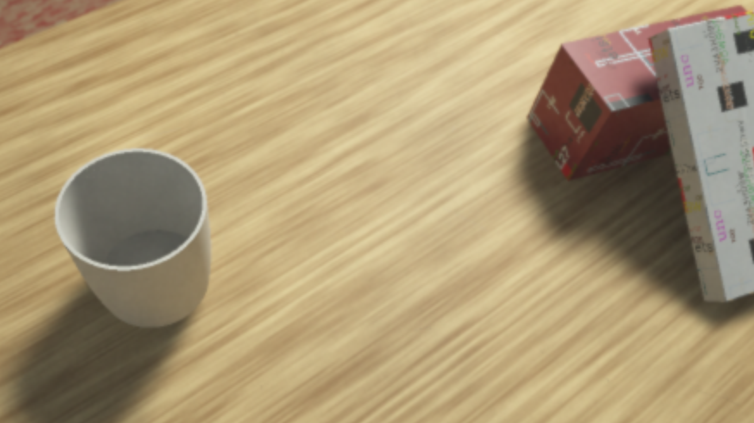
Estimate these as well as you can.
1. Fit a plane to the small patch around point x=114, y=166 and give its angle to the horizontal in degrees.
89°.
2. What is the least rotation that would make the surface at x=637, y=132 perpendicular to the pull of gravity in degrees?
90°.
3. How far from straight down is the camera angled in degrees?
36°.
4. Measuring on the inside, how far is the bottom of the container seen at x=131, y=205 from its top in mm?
43 mm.
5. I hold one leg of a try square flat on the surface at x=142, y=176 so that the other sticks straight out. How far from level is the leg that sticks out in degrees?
1°.
